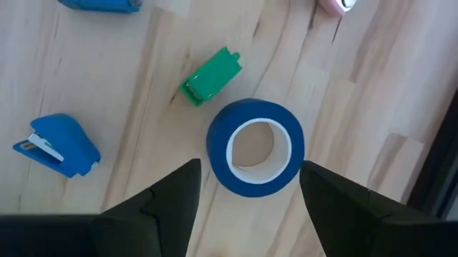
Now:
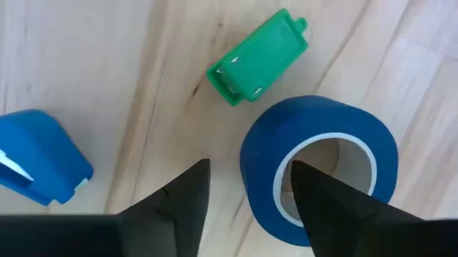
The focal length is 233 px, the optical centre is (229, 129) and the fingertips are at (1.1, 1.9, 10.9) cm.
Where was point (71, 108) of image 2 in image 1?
[87, 112]
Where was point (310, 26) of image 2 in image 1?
[242, 56]
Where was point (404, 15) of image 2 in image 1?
[303, 47]
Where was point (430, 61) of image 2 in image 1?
[322, 76]
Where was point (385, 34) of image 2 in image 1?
[292, 59]
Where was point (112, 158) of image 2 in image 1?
[115, 147]
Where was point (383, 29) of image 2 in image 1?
[291, 56]
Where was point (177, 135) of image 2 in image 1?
[161, 129]
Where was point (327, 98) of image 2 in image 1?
[258, 100]
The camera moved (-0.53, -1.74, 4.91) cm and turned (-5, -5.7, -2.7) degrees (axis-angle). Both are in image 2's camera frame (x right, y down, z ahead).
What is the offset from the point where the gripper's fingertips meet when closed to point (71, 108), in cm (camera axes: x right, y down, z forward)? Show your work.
Same point in image 1: (87, 112)
Lens distortion: small
With the camera's turn undone = (87, 112) rotated by (5, 5.7, 2.7) degrees = (117, 87)
Parallax in x = 117 - 71 = 46 px
Pixels from centre = 117 - 229 = -112 px
Depth = (focal length * move right - pixels from centre * move ahead) / parallax = (233 * (-0.53) - (-112) * 4.91) / 46 = (-123.49 - (-549.92)) / 46 = 426.43 / 46 = 9.3 cm
Right of the camera = (x - centre x) * depth / focal length = (71 - 229) * 9.3 / 233 = -6.3 cm
Down from the camera = (y - centre y) * depth / focal length = (108 - 129) * 9.3 / 233 = -0.8 cm
Offset = (right, down, depth) - fingertips = (-6.3, -0.8, 9.3) - (1.1, 1.9, 10.9) = (-7.4, -2.7, -1.6) cm
Between the fingers? no
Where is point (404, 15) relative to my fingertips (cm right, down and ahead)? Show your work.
Same point in image 1: (303, 47)
Lens distortion: small
With the camera's turn undone = (303, 47) rotated by (5, 5.7, 2.7) degrees = (337, 24)
Parallax in x = 337 - 404 = -67 px
Pixels from centre = 337 - 229 = 108 px
Depth = (focal length * move right - pixels from centre * move ahead) / parallax = (233 * (-0.53) - 108 * 4.91) / (-67) = (-123.49 - 530.28) / (-67) = -653.77 / (-67) = 9.8 cm
Right of the camera: about 7.4 cm
Down from the camera: about -4.9 cm
Offset = (right, down, depth) - fingertips = (7.4, -4.9, 9.8) - (1.1, 1.9, 10.9) = (6.3, -6.8, -1.1) cm
Between the fingers? no
